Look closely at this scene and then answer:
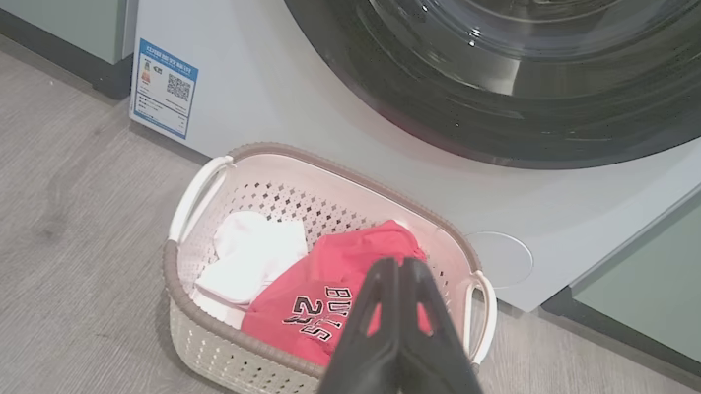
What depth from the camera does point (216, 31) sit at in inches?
21.40

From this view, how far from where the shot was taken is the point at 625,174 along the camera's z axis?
19.78 inches

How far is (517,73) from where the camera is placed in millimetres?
454

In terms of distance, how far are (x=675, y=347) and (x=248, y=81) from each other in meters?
0.72

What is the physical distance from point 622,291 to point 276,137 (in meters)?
0.51

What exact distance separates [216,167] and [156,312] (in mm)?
185

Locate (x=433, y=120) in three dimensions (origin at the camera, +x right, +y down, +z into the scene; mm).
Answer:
(83, -76, 485)

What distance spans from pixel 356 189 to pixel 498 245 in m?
0.21

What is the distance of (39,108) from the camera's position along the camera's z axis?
67.3 centimetres

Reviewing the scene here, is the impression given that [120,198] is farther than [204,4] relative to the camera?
Yes

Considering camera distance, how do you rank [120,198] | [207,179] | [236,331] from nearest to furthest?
[236,331] → [207,179] → [120,198]

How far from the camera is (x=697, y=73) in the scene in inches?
15.36

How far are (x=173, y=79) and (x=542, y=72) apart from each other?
0.41 m

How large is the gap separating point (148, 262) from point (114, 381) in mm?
141

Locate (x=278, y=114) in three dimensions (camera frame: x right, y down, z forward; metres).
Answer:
(-0.082, -0.094, 0.589)

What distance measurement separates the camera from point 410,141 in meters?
0.56

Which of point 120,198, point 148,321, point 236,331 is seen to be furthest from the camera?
point 120,198

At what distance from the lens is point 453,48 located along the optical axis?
459mm

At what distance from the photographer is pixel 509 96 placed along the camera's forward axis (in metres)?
0.46

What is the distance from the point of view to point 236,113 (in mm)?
606

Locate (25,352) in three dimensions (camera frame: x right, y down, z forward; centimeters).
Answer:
(-30.0, 14.4, 46.5)

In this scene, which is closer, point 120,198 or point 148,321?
point 148,321
